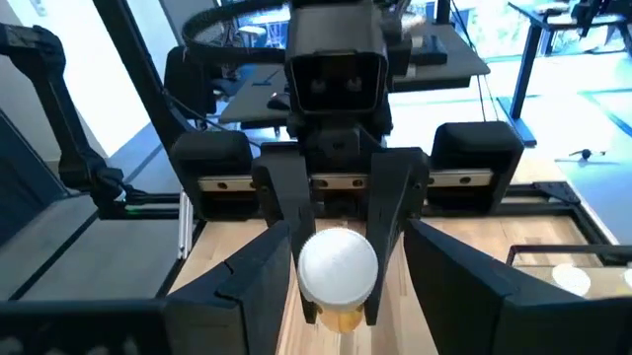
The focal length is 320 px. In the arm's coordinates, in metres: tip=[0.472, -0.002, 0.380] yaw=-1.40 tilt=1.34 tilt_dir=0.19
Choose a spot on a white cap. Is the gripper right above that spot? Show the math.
White cap: pixel (337, 266)
Going straight down, the gripper lands at: (353, 241)
Offset right in the image ≈ -0.006 m
Offset up in the image ≈ -0.008 m
Image right, in the arm's axes = (cos(yaw), sin(yaw)) = (cos(-1.40), sin(-1.40)) = (0.170, -0.985)
Image up, in the arm's axes = (-sin(yaw), cos(yaw)) = (0.985, 0.170)
Move = offset right × image right + offset up × image up = -0.006 × (0.170, -0.985) + (-0.008) × (0.985, 0.170) = (-0.009, 0.005) m
New position = tip + move = (0.472, -0.002) + (-0.009, 0.005) = (0.463, 0.003) m
Length of the move = √((-0.009)² + 0.005²) = 0.010 m
Lined up (within 0.02 m)? 0.010 < 0.02, so yes
